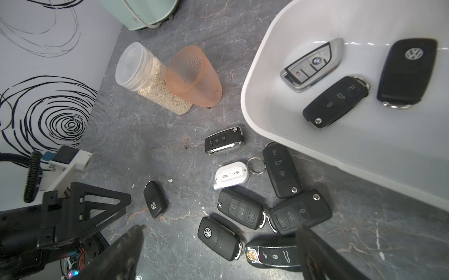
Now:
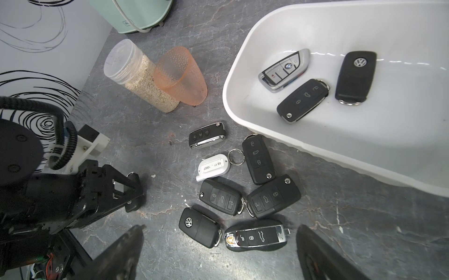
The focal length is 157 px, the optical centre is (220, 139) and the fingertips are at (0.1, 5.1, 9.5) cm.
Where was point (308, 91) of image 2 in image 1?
[342, 91]
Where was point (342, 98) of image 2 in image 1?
[387, 100]
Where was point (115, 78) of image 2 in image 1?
[127, 85]
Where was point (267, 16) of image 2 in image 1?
[292, 3]
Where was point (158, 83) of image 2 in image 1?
[170, 86]
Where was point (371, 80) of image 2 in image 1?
[429, 77]
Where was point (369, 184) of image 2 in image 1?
[420, 205]
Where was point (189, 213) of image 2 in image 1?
[207, 223]
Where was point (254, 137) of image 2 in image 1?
[276, 144]
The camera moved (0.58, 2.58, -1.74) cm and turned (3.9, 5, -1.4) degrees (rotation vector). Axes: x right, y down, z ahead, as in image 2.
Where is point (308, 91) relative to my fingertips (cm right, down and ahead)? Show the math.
Same point in image 1: (342, 91)
Lens distortion: small
With the camera's turn undone = (342, 91) rotated by (-3.9, -5, 1.4) degrees = (320, 108)
Shift in y = 108 − 91 = 17 px
Pixels from centre = 108 − 139 = -31 px
Depth = (focal length × move down − pixels from centre × move ahead) ÷ shift = (157 × 2.58 − (-31) × (-1.74)) ÷ 17 = (405.06 − 53.94) ÷ 17 = 351.12 ÷ 17 = 20.7 cm
Right of the camera ≈ 11.7 cm
Down from the camera ≈ -5.9 cm
From the fingertips = (right, down, depth) − fingertips = (11.7, -5.9, 20.7) − (0.1, 5.1, 9.5) = (11.6, -11.0, 11.2) cm
Would closing now pinch that exact spot? no
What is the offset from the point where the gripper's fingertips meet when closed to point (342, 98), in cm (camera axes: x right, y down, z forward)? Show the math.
Same point in image 1: (387, 100)
Lens distortion: small
With the camera's turn undone = (387, 100) rotated by (-3.9, -5, 1.4) degrees = (359, 117)
Shift in y = 117 − 98 = 19 px
Pixels from centre = 117 − 139 = -22 px
Depth = (focal length × move down − pixels from centre × move ahead) ÷ shift = (157 × 2.58 − (-22) × (-1.74)) ÷ 19 = (405.06 − 38.28) ÷ 19 = 366.78 ÷ 19 = 19.3 cm
Right of the camera ≈ 15.1 cm
Down from the camera ≈ -4.7 cm
From the fingertips = (right, down, depth) − fingertips = (15.1, -4.7, 19.3) − (0.1, 5.1, 9.5) = (15.0, -9.8, 9.8) cm
Would closing now pinch that exact spot? no
